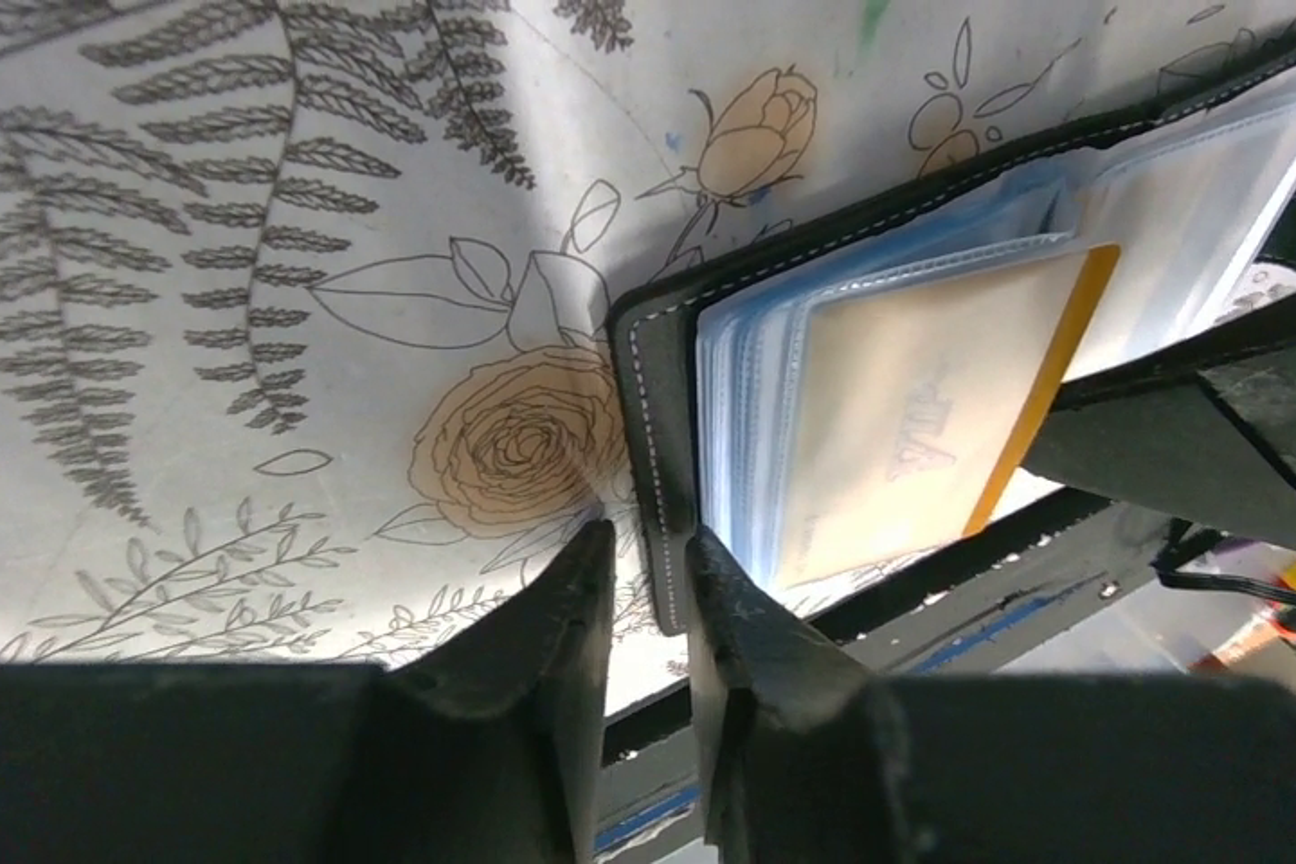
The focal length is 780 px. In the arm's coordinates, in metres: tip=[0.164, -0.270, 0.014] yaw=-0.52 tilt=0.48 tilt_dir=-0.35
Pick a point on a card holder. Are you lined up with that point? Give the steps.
Card holder: pixel (656, 314)
Where the gripper would land: (645, 537)
Offset right in the picture ≈ 0.002 m
Offset up in the picture ≈ 0.053 m
Picture right, in the arm's axes = (cos(yaw), sin(yaw)) = (cos(-0.52), sin(-0.52)) = (0.868, -0.497)
Picture up, in the arm's axes = (-sin(yaw), cos(yaw)) = (0.497, 0.868)
Move = offset right * picture right + offset up * picture up = 0.002 * (0.868, -0.497) + 0.053 * (0.497, 0.868) = (0.028, 0.045) m
Goal = tip + move = (0.164, -0.270) + (0.028, 0.045) = (0.192, -0.225) m
Distance to move = sqrt(0.028^2 + 0.045^2) = 0.053 m
Lined up (within 0.02 m)? 0.053 >= 0.02, so no
